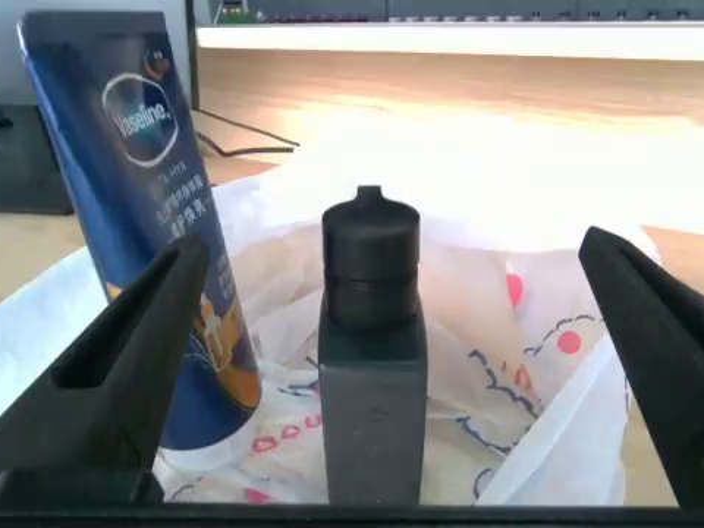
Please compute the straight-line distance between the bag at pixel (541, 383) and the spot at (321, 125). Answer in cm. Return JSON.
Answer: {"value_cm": 39.6}
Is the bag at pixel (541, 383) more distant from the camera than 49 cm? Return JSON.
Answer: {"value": false}
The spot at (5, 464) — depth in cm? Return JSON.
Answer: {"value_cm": 6.2}
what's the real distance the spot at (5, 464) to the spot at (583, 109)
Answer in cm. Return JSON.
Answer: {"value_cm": 43.5}
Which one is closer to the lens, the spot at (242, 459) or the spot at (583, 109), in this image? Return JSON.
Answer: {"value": "spot at (242, 459)"}
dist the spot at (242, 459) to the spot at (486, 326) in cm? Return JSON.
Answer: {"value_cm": 12.8}
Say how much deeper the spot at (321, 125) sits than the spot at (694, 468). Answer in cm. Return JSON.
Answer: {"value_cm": 45.4}
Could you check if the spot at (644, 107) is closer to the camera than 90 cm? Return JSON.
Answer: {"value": true}
